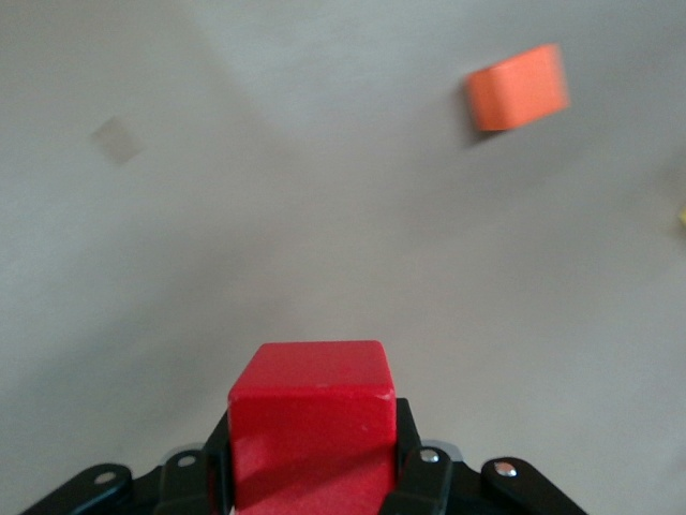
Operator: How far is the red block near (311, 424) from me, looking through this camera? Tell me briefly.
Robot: Depth: 12.1 cm.
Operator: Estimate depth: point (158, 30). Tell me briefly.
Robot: 29.5 cm or so.
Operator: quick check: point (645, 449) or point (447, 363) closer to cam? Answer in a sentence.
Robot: It's point (447, 363).
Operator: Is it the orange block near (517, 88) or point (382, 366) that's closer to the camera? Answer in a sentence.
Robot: It's point (382, 366).
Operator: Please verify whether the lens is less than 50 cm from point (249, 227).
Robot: yes
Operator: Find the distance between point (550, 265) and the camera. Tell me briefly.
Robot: 42.0 cm, roughly.
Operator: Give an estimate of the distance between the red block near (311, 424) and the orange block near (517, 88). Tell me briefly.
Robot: Estimated: 30.2 cm.
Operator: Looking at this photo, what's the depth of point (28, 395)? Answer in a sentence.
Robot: I'd say 34.7 cm.
